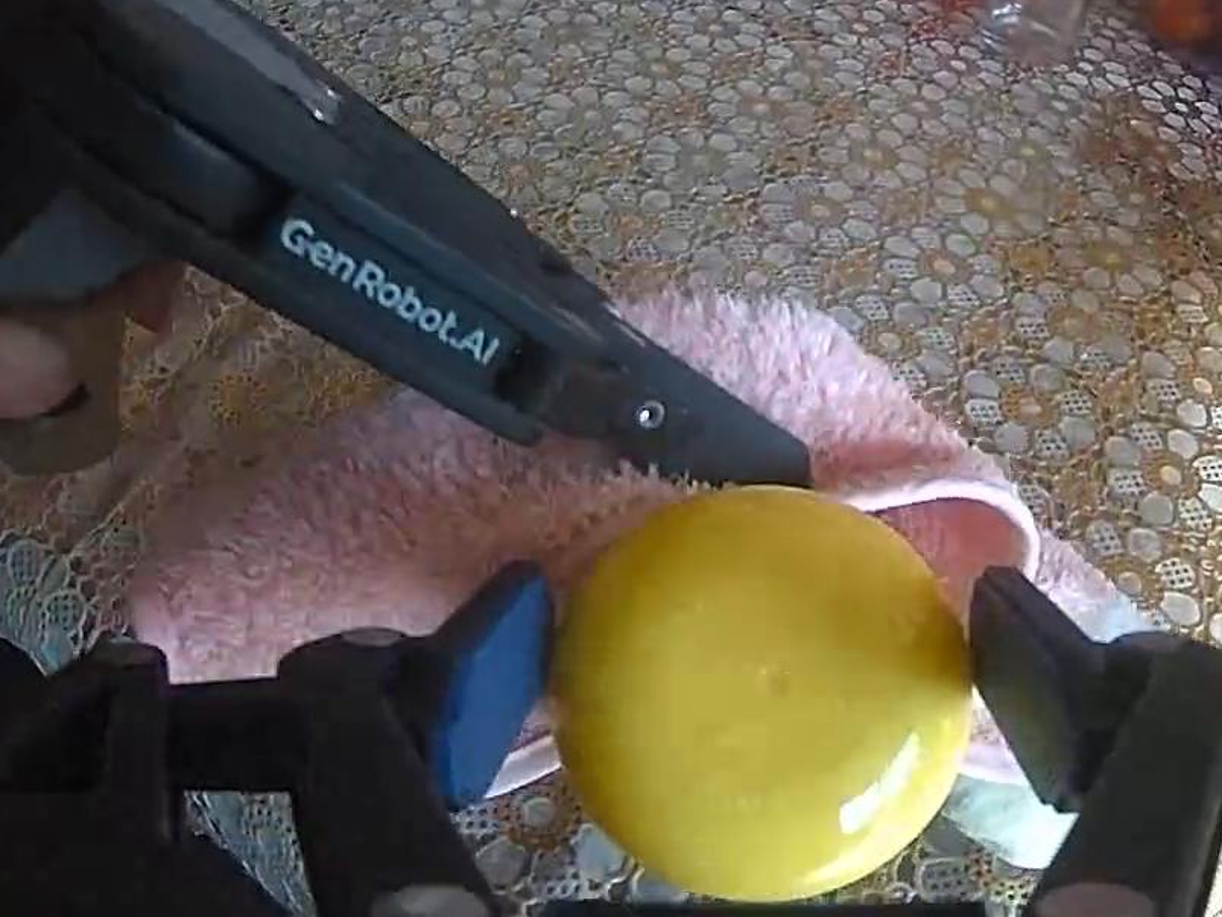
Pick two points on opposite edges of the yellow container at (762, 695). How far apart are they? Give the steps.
True size ≈ 5.0 cm
Edges: (551, 726), (968, 663)
Size in pixels = √((968 − 551)² + (726 − 663)²) = 422 px
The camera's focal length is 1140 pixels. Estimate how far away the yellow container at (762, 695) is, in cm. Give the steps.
Distance = focal length × true size ÷ size in pixels = 1140 × 5.0 ÷ 422 = 13.5 cm
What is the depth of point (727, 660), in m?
0.125
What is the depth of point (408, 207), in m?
0.150
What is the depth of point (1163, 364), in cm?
37.2
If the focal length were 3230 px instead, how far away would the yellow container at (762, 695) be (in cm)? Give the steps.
Distance = focal length × true size ÷ size in pixels = 3230 × 5.0 ÷ 422 = 38.3 cm
